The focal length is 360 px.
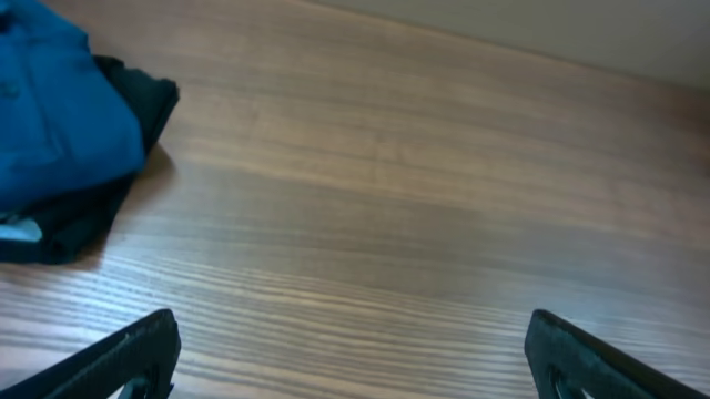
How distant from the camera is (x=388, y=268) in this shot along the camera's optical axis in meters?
0.397

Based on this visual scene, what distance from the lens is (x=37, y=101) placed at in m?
0.312

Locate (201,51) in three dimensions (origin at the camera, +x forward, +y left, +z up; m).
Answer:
(0.512, 0.221, 0.214)

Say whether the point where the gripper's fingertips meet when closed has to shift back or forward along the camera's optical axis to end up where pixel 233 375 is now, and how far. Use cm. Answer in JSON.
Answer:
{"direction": "forward", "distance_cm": 22.0}

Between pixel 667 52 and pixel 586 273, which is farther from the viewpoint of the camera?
pixel 667 52

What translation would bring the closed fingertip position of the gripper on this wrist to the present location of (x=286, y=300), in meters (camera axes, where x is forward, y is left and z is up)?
(0.262, 0.068, -0.066)

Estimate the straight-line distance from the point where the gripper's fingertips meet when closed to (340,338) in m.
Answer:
0.273

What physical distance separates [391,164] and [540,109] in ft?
1.024

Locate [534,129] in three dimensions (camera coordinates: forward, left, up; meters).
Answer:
(0.572, -0.284, 0.114)

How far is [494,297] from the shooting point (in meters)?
0.405

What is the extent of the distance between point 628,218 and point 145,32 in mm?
742

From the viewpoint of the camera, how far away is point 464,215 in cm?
45.5

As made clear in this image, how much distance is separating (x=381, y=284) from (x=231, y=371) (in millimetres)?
166

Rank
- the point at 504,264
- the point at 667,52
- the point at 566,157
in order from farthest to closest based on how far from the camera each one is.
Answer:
the point at 667,52, the point at 566,157, the point at 504,264

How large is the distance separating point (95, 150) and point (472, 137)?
46.0 cm

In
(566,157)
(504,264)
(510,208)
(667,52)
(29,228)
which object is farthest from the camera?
(667,52)

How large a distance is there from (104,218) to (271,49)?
0.334 metres

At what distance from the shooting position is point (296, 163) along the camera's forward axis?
44.5 centimetres

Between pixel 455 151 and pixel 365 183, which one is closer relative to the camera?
pixel 365 183

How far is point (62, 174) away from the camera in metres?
0.315

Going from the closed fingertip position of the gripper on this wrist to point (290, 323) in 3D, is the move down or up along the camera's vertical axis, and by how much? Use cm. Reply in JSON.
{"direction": "down", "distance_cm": 8.5}

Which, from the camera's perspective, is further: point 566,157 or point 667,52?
point 667,52

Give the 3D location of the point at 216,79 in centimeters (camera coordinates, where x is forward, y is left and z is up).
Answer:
(49.2, 19.1, 16.7)

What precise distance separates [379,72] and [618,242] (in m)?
0.418

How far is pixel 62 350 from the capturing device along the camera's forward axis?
0.299 metres

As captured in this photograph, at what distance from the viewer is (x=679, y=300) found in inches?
17.85

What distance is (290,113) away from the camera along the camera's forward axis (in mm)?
484
